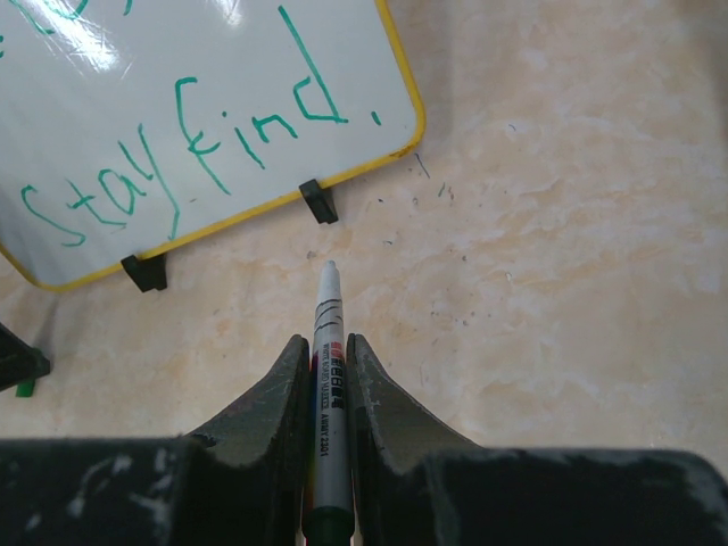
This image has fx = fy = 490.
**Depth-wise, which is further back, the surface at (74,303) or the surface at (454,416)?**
The surface at (74,303)

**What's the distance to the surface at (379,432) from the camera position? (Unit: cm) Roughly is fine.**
Around 8 centimeters

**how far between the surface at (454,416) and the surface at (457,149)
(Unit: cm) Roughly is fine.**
Around 18 centimeters

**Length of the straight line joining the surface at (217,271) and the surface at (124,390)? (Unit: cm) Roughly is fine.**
Around 12 centimeters

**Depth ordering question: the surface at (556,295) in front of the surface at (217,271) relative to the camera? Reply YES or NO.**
YES

